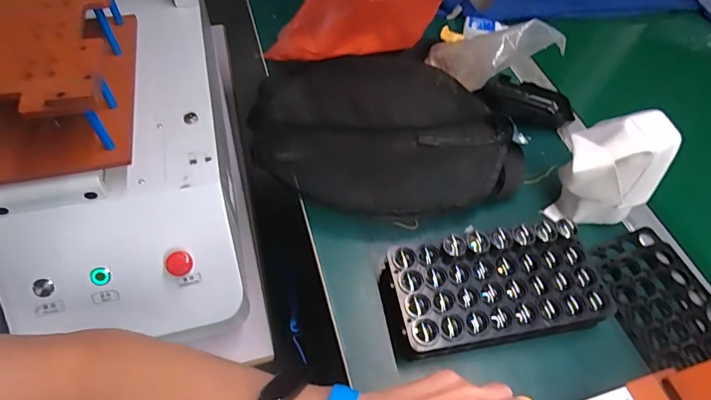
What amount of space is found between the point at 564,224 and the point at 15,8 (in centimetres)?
62.2

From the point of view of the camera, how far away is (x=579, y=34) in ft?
3.387

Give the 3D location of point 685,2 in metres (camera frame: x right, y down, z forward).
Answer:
(0.580, -0.347, 0.772)

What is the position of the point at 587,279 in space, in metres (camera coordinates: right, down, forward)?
(0.219, 0.075, 0.416)

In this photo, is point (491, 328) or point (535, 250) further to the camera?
point (535, 250)

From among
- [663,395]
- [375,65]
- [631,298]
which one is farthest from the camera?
[375,65]

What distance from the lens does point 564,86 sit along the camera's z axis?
113.1 cm

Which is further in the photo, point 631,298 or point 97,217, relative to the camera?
point 97,217

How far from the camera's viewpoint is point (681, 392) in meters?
0.350

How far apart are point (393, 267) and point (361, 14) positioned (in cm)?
25.4

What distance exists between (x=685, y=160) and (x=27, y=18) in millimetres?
1094

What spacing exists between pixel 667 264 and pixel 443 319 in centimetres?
26.4

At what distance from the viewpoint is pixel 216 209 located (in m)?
0.517

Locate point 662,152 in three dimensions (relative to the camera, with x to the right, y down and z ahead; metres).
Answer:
(0.290, -0.045, 0.415)

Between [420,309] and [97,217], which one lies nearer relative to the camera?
[420,309]

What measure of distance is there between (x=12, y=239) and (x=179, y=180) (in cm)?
18.8

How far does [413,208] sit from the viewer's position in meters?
0.467

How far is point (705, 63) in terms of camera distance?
788 millimetres

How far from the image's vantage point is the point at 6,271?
48.7cm

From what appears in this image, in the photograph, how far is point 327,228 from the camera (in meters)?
0.468

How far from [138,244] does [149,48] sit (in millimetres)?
410

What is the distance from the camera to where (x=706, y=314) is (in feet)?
1.427

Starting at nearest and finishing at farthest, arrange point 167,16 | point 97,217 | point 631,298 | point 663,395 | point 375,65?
point 663,395 → point 631,298 → point 97,217 → point 375,65 → point 167,16
